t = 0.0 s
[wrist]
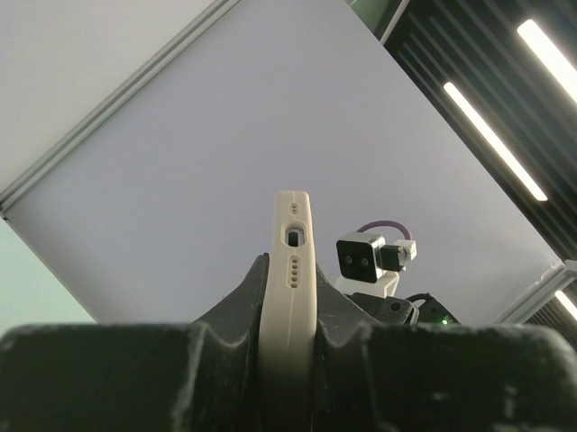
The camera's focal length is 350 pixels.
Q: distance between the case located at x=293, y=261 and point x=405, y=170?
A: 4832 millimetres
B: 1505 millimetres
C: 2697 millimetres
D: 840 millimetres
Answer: D
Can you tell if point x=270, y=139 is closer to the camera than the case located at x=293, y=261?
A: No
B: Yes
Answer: A
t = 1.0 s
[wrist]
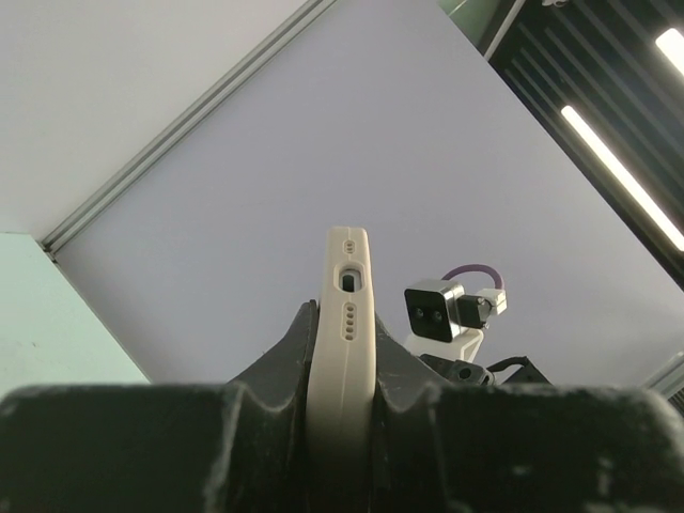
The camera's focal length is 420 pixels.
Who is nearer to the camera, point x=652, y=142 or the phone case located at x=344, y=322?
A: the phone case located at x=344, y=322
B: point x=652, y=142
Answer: A
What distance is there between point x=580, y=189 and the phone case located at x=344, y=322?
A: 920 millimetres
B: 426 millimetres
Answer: A
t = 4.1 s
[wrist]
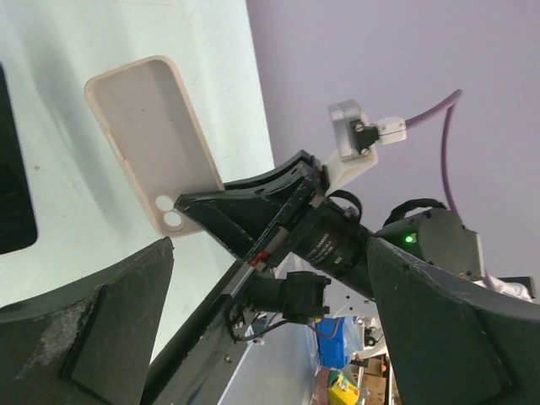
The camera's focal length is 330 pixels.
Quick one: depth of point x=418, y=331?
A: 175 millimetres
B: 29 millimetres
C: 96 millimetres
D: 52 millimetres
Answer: C
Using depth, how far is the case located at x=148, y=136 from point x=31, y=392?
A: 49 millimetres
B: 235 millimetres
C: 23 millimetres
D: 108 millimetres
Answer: B
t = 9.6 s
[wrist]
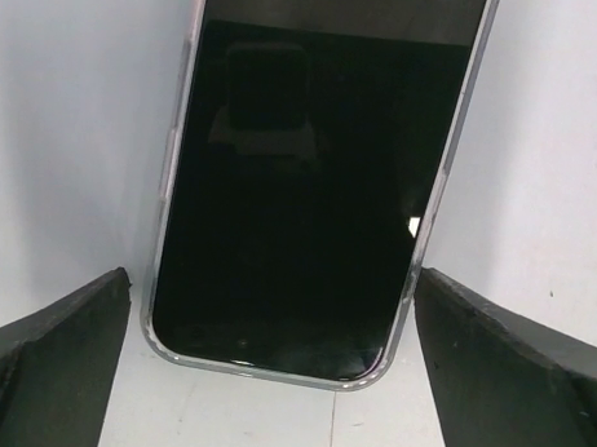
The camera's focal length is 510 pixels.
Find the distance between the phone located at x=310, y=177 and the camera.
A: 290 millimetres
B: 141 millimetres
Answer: B
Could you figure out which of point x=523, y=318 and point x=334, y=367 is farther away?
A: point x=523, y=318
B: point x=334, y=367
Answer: B
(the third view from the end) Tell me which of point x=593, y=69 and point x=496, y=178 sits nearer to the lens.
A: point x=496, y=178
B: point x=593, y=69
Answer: A
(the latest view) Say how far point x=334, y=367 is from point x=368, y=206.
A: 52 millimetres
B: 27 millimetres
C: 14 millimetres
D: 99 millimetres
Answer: A
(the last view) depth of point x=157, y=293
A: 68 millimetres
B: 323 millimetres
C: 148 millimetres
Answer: C
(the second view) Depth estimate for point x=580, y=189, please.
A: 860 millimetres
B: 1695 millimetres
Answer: A
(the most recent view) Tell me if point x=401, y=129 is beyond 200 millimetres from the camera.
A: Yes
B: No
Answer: B
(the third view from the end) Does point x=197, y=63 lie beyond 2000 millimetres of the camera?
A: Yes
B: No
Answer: B
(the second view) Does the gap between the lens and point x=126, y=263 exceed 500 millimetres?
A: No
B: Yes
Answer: B
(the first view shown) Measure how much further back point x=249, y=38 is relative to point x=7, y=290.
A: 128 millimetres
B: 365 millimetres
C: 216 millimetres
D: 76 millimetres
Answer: C
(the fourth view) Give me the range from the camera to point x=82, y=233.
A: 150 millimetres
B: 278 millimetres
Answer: A
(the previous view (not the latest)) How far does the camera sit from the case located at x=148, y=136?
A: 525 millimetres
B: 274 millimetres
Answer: B
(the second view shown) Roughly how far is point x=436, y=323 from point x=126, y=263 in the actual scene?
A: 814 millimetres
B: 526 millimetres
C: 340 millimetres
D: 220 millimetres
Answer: A
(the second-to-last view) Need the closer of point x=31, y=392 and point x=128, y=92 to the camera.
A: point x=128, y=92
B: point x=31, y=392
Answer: B
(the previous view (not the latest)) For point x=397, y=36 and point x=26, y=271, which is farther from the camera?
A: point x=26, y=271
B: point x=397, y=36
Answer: B
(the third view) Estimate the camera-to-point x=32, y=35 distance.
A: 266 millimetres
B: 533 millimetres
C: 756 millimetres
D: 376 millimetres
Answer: A
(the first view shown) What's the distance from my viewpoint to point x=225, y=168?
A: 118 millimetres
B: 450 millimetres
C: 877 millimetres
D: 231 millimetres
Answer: C
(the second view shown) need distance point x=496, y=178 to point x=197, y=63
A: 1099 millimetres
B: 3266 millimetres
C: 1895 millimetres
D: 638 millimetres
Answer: D
